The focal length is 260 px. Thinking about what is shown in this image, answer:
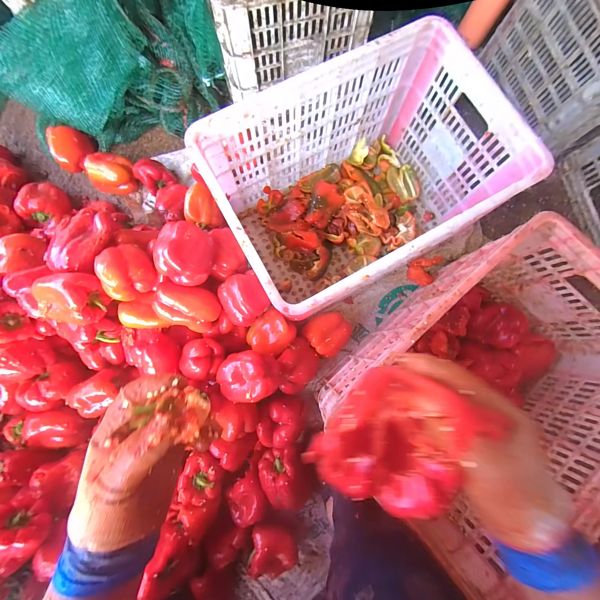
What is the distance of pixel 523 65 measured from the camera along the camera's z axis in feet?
2.146

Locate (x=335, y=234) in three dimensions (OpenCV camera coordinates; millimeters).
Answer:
(91, -168, 676)

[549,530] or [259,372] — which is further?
[259,372]

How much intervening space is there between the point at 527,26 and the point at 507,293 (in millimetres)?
628

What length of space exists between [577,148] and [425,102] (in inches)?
19.21

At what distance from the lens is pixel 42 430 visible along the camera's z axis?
1.779ft

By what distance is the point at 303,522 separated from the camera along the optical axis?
607mm

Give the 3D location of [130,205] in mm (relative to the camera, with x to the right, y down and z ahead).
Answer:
(-426, -237, 667)

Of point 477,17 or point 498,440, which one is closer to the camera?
point 498,440

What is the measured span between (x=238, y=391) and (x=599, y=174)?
39.85 inches

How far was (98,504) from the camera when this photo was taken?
0.190 metres

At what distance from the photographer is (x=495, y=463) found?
0.191m

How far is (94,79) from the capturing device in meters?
0.615

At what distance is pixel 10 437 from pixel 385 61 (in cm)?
105.9

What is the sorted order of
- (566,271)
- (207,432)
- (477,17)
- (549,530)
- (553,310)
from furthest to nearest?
(477,17) → (553,310) → (566,271) → (207,432) → (549,530)

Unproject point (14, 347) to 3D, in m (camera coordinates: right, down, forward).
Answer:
(-0.558, 0.093, 0.519)

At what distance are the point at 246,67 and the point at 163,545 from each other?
0.967m

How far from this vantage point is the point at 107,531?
194mm

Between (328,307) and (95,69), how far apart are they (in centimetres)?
77.6

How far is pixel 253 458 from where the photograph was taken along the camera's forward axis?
582 mm

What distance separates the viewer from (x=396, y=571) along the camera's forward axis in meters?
0.242

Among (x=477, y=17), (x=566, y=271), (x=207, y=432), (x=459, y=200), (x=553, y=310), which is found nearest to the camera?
(x=207, y=432)

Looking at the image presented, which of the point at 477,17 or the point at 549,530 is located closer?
the point at 549,530
